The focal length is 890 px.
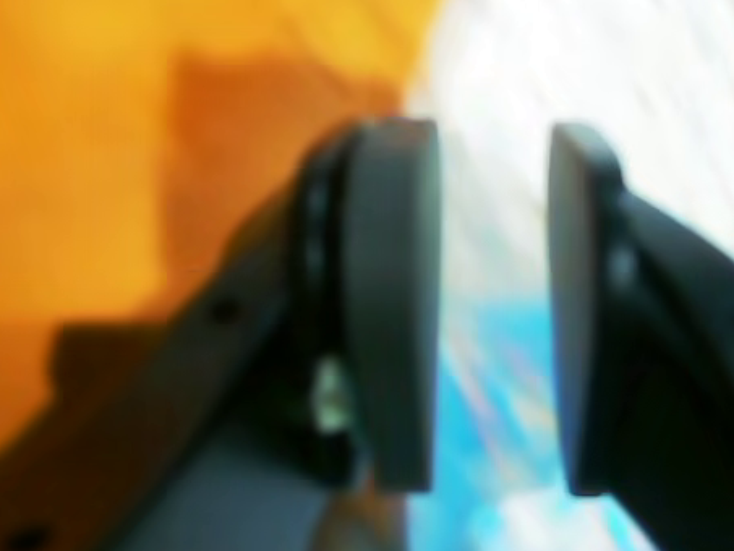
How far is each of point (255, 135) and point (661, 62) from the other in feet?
0.348

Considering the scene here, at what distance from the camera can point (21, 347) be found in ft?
0.612

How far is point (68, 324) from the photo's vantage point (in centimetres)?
18.8

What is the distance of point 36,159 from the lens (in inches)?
7.27

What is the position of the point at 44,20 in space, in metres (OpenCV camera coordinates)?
(-0.063, -0.051, 0.183)

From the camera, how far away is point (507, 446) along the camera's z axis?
0.218 m

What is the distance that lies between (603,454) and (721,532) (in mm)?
21

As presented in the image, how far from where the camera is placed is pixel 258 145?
0.642 ft

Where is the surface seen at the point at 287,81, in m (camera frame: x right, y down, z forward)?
(-0.017, -0.043, 0.197)

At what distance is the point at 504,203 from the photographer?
0.213 metres

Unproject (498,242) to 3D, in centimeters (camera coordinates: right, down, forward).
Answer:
(3.3, -0.8, 21.4)

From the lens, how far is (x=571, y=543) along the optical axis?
22.4cm

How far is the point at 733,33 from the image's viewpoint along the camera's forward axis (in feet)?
0.737

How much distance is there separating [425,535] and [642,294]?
14.3 centimetres

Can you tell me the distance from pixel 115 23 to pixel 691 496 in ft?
0.499

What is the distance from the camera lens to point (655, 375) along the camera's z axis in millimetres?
83

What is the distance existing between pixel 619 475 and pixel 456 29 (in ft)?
0.451

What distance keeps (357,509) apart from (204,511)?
143 millimetres
